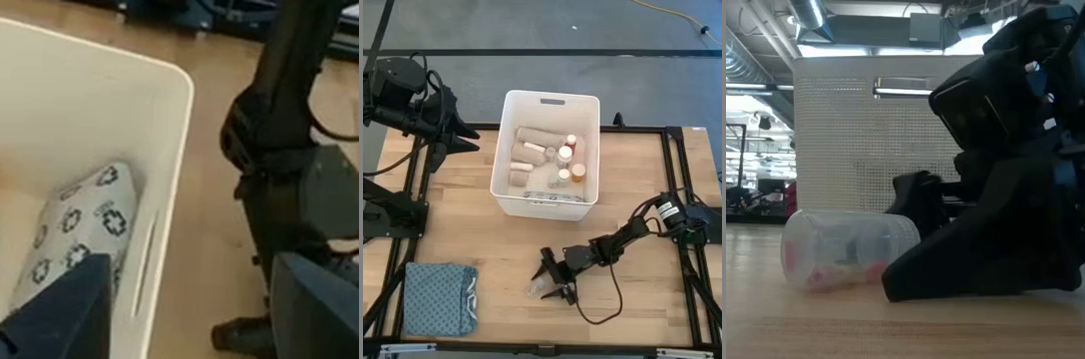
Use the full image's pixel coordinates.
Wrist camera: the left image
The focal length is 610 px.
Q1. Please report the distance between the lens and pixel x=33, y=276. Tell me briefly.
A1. Roughly 20.2 in.

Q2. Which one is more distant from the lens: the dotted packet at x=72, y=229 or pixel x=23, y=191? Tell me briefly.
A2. That would be pixel x=23, y=191.

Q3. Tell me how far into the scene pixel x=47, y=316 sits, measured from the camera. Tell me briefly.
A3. Depth: 3.1 in.

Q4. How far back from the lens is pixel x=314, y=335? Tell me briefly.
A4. About 3.4 in from the camera.

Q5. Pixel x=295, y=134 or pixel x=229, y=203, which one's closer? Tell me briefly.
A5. Pixel x=295, y=134 sits closer.

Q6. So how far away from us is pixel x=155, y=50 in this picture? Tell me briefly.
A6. Looks like 31.0 in.

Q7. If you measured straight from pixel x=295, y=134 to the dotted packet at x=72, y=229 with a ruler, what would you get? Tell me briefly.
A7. It's about 8.7 in.

